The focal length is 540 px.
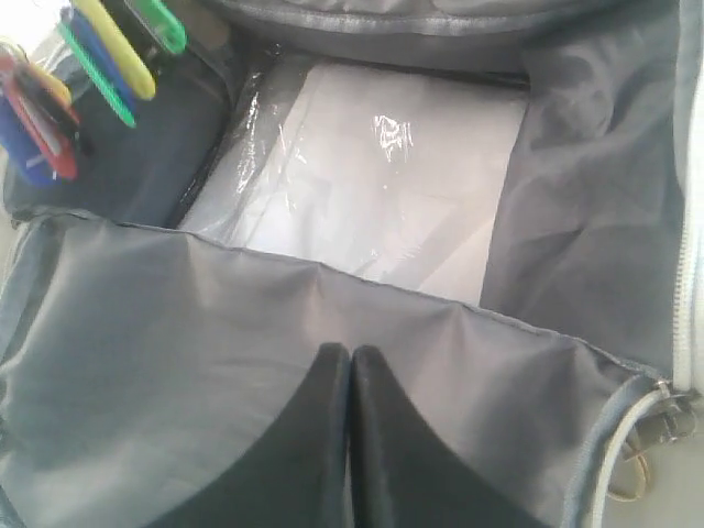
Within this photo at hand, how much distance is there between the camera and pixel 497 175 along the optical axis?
35.0 centimetres

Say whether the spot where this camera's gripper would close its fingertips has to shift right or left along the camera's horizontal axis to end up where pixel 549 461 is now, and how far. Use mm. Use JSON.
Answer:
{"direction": "right", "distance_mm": 64}

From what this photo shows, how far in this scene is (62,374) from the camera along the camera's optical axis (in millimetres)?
288

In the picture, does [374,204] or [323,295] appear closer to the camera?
[323,295]

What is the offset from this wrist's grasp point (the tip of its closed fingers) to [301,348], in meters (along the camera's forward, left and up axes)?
(0.138, 0.023, -0.019)

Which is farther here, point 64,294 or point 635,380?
point 64,294

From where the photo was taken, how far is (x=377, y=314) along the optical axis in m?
0.233

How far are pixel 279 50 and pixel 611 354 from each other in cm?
34.1

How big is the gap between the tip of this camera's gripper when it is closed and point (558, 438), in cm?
9.2

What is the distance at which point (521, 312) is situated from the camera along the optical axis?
24.1cm

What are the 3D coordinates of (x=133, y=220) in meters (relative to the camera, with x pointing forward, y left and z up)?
(0.386, 0.153, 0.015)

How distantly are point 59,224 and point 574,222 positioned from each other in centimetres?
27.0

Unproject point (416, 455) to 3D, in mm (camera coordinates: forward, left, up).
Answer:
(76, -9, -30)

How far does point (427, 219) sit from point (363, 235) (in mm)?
43

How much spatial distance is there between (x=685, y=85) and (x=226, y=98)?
33.1 centimetres

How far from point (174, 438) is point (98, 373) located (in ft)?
0.179

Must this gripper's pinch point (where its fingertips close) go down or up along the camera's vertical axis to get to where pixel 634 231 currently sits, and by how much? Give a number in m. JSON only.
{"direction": "up", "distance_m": 0.036}

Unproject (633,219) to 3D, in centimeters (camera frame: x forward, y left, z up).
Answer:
(21.9, -11.3, 0.9)

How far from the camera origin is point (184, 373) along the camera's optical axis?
0.284 m

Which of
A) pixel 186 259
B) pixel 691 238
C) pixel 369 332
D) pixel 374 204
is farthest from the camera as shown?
pixel 374 204

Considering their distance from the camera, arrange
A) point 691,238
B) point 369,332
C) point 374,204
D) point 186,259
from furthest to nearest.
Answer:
1. point 374,204
2. point 186,259
3. point 369,332
4. point 691,238

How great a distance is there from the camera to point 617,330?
0.196 m

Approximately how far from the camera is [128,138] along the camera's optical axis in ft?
1.243

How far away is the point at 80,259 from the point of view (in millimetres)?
288

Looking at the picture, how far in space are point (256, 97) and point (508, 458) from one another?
1.108ft

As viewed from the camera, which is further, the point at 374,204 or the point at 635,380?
the point at 374,204

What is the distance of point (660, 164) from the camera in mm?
214
